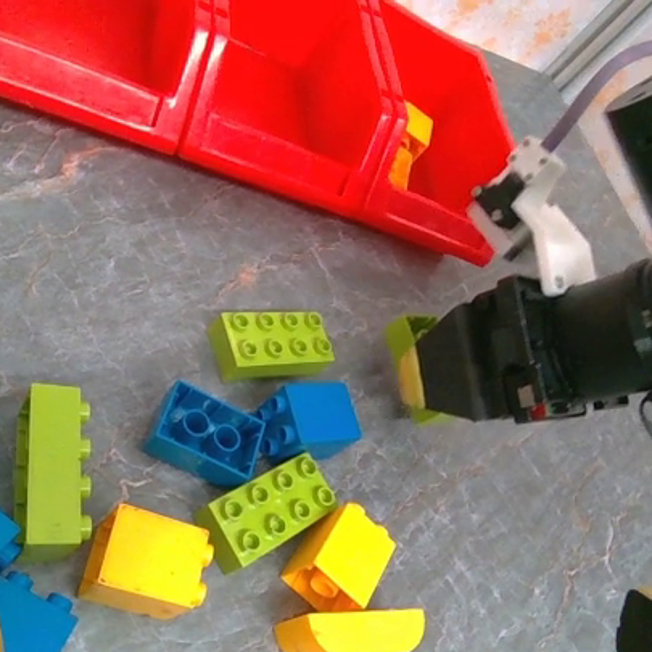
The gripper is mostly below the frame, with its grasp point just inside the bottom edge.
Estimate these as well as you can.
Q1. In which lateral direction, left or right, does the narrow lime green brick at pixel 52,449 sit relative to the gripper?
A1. Left.

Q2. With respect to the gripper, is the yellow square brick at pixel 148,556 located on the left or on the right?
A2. Left.

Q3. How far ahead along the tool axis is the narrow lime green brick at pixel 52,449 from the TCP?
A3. About 13.5cm.

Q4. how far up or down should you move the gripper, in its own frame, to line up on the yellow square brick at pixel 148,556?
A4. Down: 9.0cm.

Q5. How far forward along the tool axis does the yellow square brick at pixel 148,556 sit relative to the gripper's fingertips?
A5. About 11.9cm.

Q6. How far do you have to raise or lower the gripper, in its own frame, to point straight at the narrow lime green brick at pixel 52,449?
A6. Down: 5.4cm.

